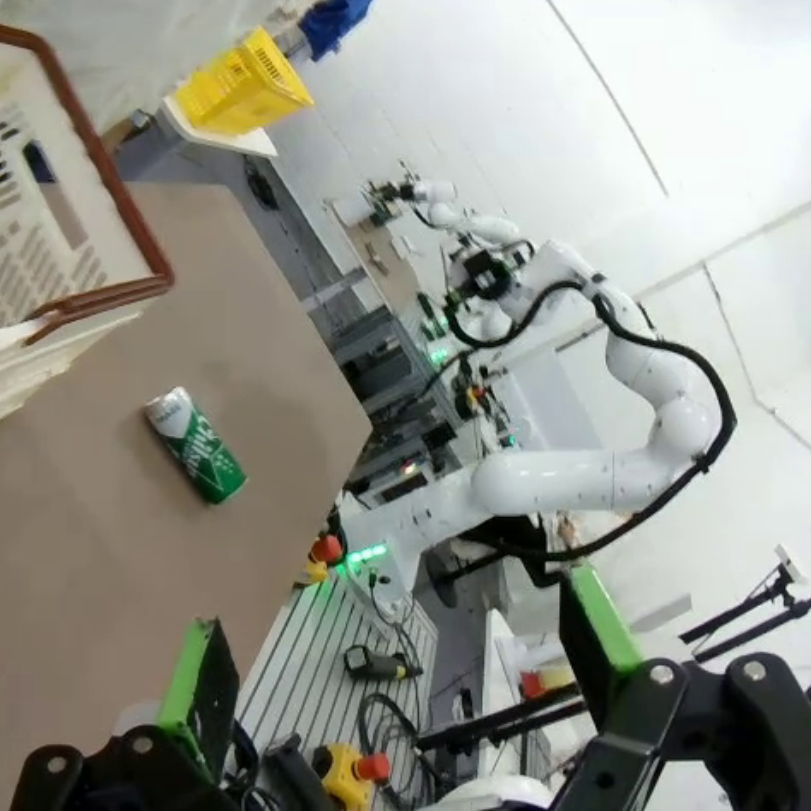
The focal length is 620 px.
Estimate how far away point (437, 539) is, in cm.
112.7
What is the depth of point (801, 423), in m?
3.448
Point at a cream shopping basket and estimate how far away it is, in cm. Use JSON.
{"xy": [40, 195], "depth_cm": 42.2}
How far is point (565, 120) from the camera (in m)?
3.939
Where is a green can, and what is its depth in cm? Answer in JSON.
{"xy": [195, 445], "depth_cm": 65.2}
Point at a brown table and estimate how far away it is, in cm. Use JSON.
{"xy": [23, 589], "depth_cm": 41.7}
